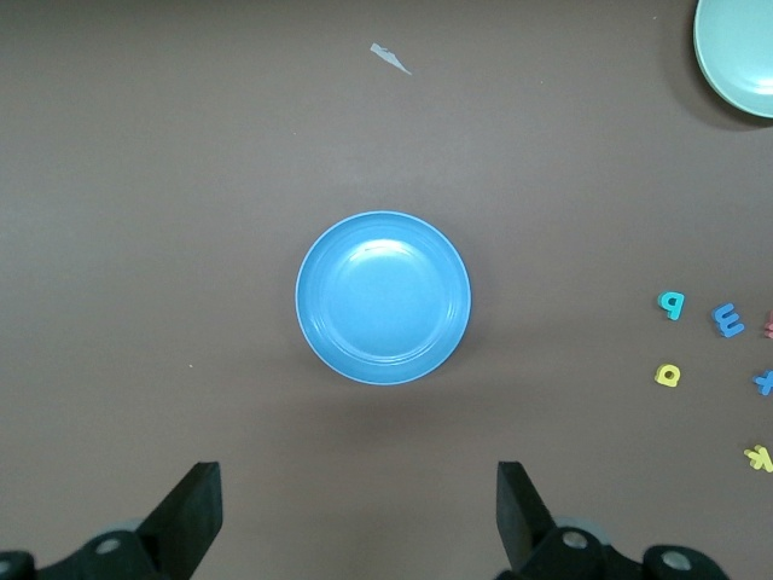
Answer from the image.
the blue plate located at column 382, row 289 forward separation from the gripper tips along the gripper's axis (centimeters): 38.9
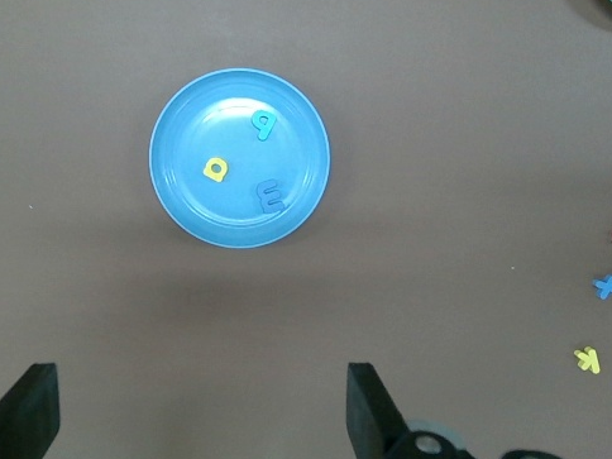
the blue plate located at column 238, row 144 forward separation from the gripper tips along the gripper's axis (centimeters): 40.1
